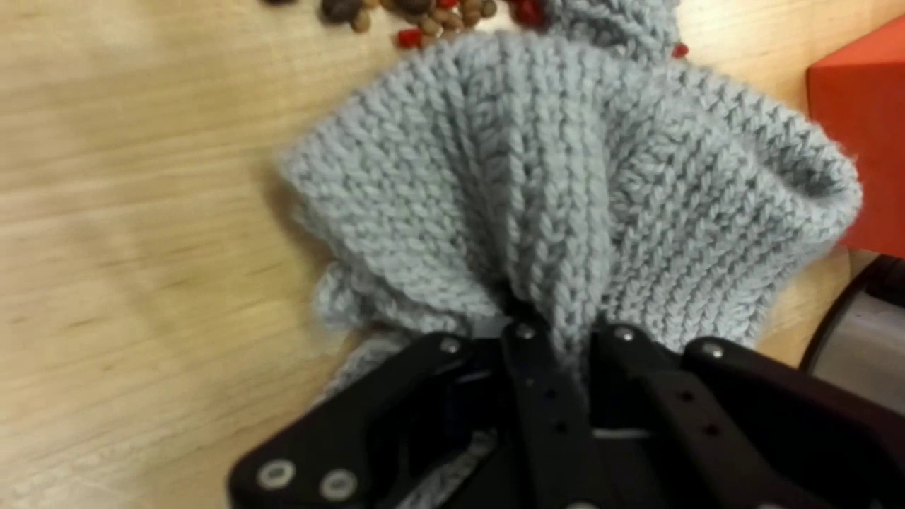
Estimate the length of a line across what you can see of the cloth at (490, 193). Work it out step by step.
Actual span ~ 14.9 cm
Endpoints: (298, 219), (839, 148)
Span in the image = sqrt((839 - 298)**2 + (219 - 148)**2) = 546 px
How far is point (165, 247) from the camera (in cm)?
13.2
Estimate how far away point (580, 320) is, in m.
0.129
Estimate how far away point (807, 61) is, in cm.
19.9
